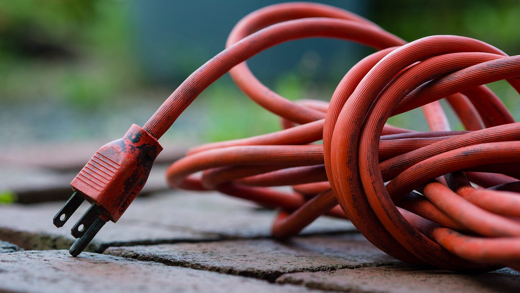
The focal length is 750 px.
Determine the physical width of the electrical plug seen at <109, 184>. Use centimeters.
roughly 2.3 centimetres

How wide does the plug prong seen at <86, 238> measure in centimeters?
roughly 0.4 centimetres

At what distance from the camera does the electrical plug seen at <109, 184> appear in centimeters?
roughly 29.8 centimetres

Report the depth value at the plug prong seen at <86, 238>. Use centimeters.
roughly 31.4 centimetres

